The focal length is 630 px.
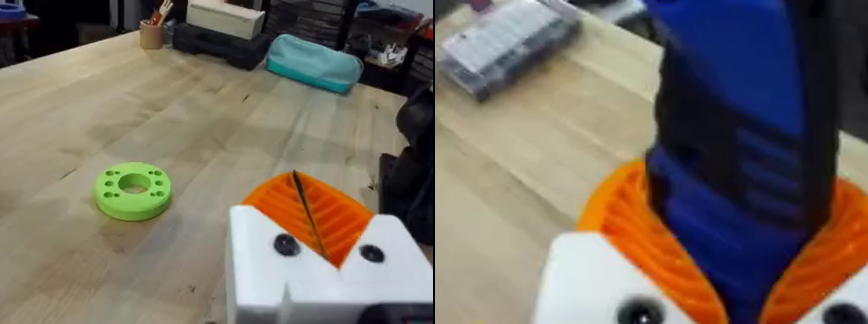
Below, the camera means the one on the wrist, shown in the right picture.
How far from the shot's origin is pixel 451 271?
0.72 metres

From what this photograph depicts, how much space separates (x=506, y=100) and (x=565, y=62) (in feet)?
0.33

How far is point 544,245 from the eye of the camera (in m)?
0.72

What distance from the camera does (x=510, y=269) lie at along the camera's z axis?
709 millimetres

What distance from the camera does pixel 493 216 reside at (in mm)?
767

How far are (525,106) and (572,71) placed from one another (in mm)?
84

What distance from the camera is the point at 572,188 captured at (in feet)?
2.52

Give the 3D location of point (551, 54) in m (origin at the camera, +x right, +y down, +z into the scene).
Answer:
(-0.146, -0.161, 0.957)

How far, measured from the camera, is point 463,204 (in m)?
0.79

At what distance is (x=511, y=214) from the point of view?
763 millimetres

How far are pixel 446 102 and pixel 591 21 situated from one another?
246mm

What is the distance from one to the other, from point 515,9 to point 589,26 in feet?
0.37

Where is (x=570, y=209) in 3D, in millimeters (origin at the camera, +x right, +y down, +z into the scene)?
(-92, 55, 745)

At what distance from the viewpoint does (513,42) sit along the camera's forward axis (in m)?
0.92

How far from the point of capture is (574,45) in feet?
3.15

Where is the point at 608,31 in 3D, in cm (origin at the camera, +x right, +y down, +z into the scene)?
(-6.4, -19.8, 96.7)
